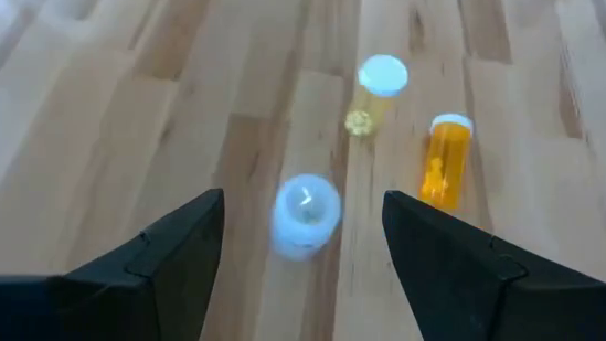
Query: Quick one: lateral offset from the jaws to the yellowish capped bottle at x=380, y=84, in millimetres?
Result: 48 mm to the right, more or less.
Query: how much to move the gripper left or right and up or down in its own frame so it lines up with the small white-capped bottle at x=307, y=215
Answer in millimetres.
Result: It's 4 mm to the right and 36 mm down.
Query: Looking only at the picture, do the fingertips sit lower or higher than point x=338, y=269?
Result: In the picture, the fingertips appear higher than point x=338, y=269.
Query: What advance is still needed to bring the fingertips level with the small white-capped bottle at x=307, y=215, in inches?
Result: 2.1 in forward.
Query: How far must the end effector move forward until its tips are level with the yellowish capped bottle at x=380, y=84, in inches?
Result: 4.3 in along the approach axis.
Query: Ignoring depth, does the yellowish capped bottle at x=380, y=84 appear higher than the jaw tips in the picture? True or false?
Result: True.
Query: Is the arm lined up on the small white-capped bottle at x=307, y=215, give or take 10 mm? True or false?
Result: false
